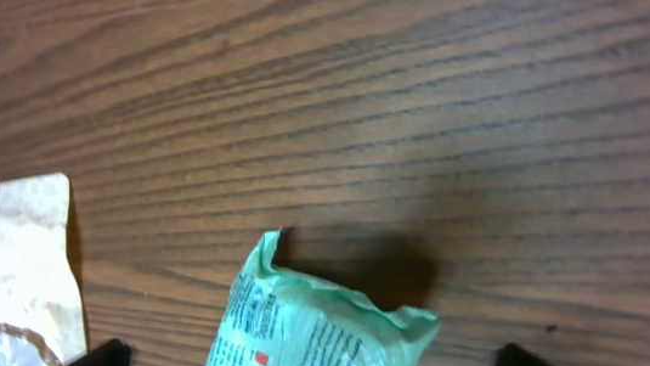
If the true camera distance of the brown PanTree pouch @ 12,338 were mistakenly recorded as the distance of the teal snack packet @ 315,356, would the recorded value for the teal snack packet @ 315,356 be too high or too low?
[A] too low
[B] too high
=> B
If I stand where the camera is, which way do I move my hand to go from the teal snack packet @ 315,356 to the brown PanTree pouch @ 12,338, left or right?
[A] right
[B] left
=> B
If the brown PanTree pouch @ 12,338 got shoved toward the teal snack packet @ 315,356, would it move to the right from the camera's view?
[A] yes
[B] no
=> A
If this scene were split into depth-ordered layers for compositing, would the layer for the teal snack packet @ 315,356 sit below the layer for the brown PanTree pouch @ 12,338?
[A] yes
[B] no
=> B
